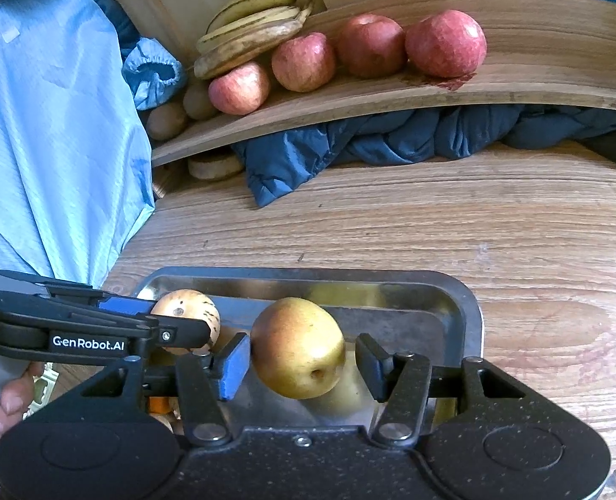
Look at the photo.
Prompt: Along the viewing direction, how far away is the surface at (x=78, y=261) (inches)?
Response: Relative to the camera, the surface at (x=78, y=261) sits at a depth of 13 inches.

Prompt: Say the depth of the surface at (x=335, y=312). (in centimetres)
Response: The estimated depth of the surface at (x=335, y=312) from the camera is 21 centimetres.

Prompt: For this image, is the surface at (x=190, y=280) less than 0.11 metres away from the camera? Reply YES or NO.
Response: NO

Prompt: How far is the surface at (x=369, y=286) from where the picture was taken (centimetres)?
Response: The camera sees the surface at (x=369, y=286) at a depth of 19 centimetres.

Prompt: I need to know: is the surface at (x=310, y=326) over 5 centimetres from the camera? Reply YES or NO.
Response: YES

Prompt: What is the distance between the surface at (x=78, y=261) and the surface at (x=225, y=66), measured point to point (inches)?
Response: distance from the surface at (x=78, y=261) to the surface at (x=225, y=66) is roughly 12 inches

